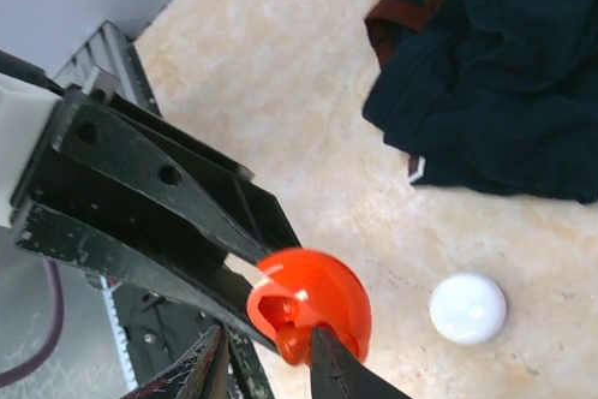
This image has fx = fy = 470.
**Question:** In a left-to-right mirrored copy of this picture, which half holds the white round disc: right or left?
Options: right | left
**Answer:** left

**Question:** Swinging the camera left or right: which one points it more at the white round disc?
Options: left | right
**Answer:** right

